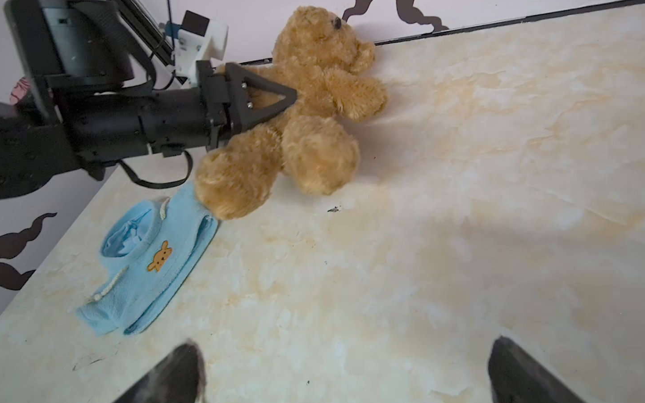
[request] Calculate the distance from point (44, 200) to point (489, 145). [mm]
[reply] 774
[request] How far from the camera would you say point (44, 200) is? [mm]
[reply] 617
[request] camera to point (622, 252) distance pls
[mm]
[reply] 210
[request] Give me the range from the camera to point (43, 141). [mm]
[reply] 244
[request] the depth at point (144, 150)? [mm]
[reply] 296
